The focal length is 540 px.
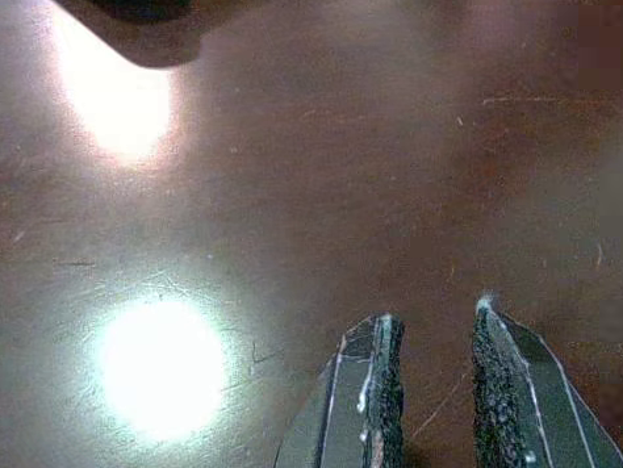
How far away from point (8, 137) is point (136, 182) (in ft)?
0.177

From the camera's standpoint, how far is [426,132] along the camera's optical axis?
214 millimetres

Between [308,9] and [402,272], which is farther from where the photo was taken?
[308,9]

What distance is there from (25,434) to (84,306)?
0.118 feet

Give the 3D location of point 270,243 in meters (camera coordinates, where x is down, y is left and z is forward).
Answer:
(0.003, 0.013, 0.172)

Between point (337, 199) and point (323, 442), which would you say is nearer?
point (323, 442)

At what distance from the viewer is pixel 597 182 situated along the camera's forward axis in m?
0.199

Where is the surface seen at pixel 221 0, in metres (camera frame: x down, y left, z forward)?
(-0.120, 0.046, 0.279)

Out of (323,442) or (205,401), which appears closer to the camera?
(323,442)

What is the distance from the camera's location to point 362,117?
0.717 ft

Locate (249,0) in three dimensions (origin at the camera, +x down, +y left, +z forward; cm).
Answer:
(-12.1, 3.2, 28.1)

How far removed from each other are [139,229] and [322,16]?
16.1 cm

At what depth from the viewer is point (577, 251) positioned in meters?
0.174

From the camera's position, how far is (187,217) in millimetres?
177

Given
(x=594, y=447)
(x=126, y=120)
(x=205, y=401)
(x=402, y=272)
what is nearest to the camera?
(x=594, y=447)

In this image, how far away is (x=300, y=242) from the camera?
0.567 ft

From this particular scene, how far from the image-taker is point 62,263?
16.4 cm

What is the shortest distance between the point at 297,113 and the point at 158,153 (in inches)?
2.24

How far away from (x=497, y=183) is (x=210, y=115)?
11.4 centimetres

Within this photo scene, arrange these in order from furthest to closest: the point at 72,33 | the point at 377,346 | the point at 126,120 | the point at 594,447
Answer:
the point at 72,33 > the point at 126,120 > the point at 377,346 > the point at 594,447

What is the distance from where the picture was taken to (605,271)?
0.553 ft

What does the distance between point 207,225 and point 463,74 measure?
5.63 inches

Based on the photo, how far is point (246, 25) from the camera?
264 millimetres
